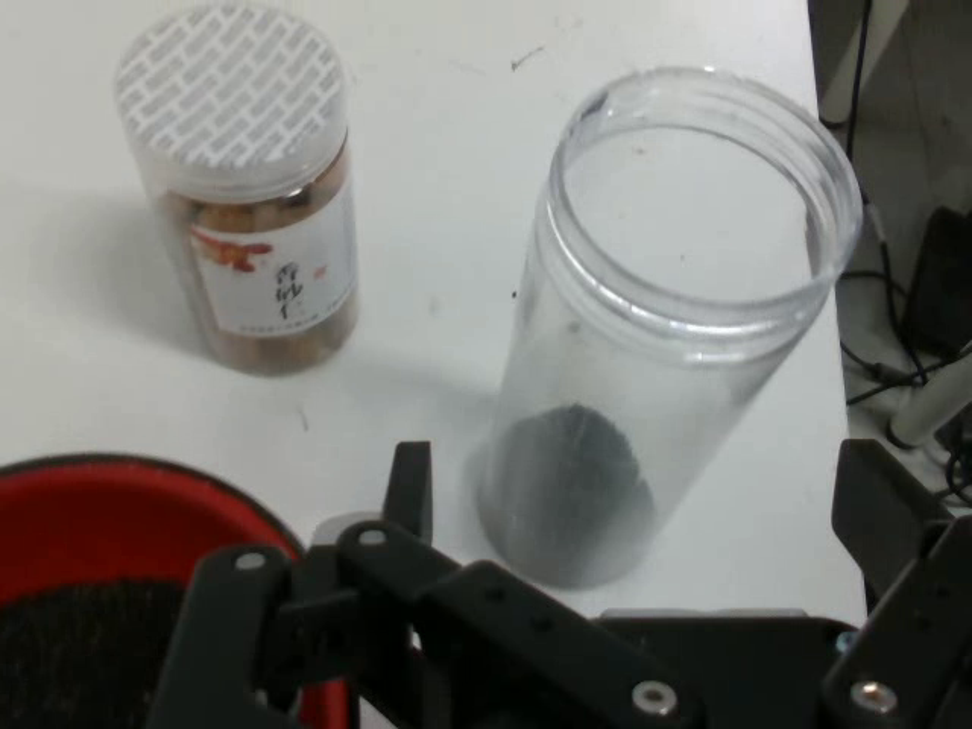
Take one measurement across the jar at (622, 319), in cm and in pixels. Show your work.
Real size ≈ 5.9 cm
Endpoints: (523, 270), (759, 388)
Size in pixels = √((759 − 523)² + (388 − 270)²) = 264 px
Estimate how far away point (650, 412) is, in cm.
20.8
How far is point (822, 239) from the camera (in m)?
0.187
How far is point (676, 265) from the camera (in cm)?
18.0
